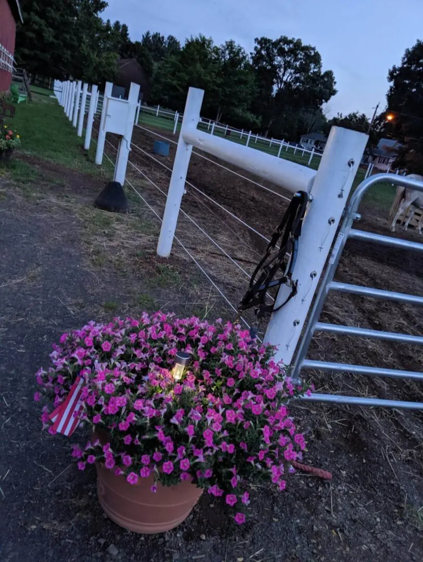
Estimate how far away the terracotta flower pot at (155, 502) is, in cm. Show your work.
Edges: (96, 472), (202, 492)
Real size ≈ 38.2 cm
Size in the image = √((202 − 96)² + (492 − 472)²) = 108 px
Focal length ≈ 430 px
Depth = focal length × real size ÷ size in the image = 430 × 38.2 ÷ 108 = 152.1 cm
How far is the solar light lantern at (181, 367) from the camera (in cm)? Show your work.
Edges: (185, 352), (175, 380)
Real size ≈ 11.0 cm
Size in the image = √((185 − 175)² + (380 − 352)²) = 30 px
Depth = focal length × real size ÷ size in the image = 430 × 11.0 ÷ 30 = 157.7 cm
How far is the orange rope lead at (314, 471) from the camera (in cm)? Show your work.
Edges: (292, 463), (332, 477)
Real size ≈ 20.3 cm
Size in the image = √((332 − 292)² + (477 − 463)²) = 42 px
Depth = focal length × real size ÷ size in the image = 430 × 20.3 ÷ 42 = 207.8 cm
